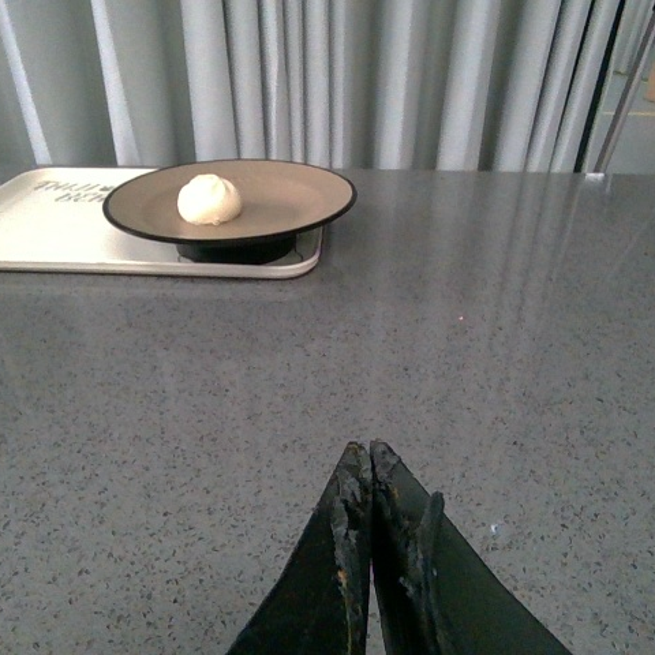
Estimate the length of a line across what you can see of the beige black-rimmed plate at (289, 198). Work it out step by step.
Actual size ≈ 21.7 cm
Edge pixels: (104, 209), (355, 196)
Apparent size = √((355 − 104)² + (209 − 196)²) = 251 px
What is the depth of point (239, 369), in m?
0.356
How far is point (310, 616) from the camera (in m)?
0.060
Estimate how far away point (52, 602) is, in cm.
22.0
